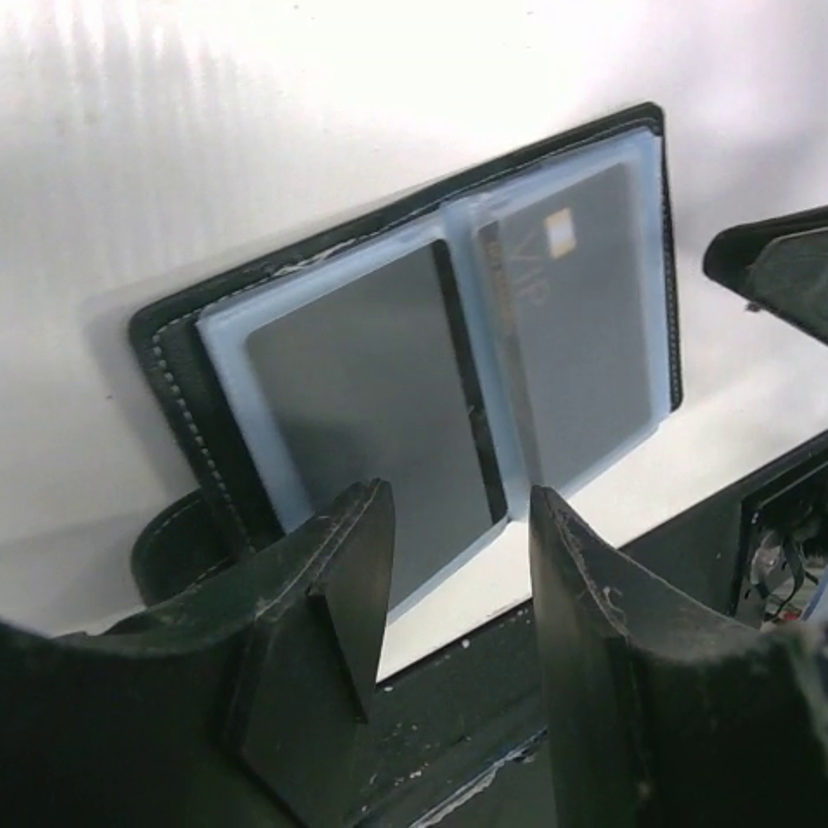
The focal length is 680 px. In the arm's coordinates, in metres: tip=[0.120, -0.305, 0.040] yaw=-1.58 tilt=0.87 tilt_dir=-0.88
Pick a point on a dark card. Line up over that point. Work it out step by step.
Dark card: at (361, 387)
Spot straight below the gripper: (394, 457)
Error right in the image ≈ -0.008 m
Error up in the image ≈ 0.019 m
Image right, in the arm's axes = (cos(yaw), sin(yaw)) = (cos(-1.58), sin(-1.58)) = (-0.009, -1.000)
Image up, in the arm's axes = (-sin(yaw), cos(yaw)) = (1.000, -0.009)
Move = error right × image right + error up × image up = -0.008 × (-0.009, -1.000) + 0.019 × (1.000, -0.009) = (0.019, 0.008) m
Target = tip + move = (0.120, -0.305) + (0.019, 0.008) = (0.139, -0.297) m
Distance to move = √(0.019² + 0.008²) = 0.021 m
Lined up before the move (within 0.02 m)? 0.021 ≥ 0.02, so no
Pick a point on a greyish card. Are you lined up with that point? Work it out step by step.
Greyish card: at (584, 335)
Spot straight below the gripper: (394, 457)
Error right in the image ≈ 0.065 m
Error up in the image ≈ 0.021 m
Image right, in the arm's axes = (cos(yaw), sin(yaw)) = (cos(-1.58), sin(-1.58)) = (-0.009, -1.000)
Image up, in the arm's axes = (-sin(yaw), cos(yaw)) = (1.000, -0.009)
Move = error right × image right + error up × image up = 0.065 × (-0.009, -1.000) + 0.021 × (1.000, -0.009) = (0.020, -0.065) m
Target = tip + move = (0.120, -0.305) + (0.020, -0.065) = (0.140, -0.370) m
Distance to move = √(0.020² + (-0.065)²) = 0.068 m
Lined up (within 0.02 m)? 0.068 ≥ 0.02, so no
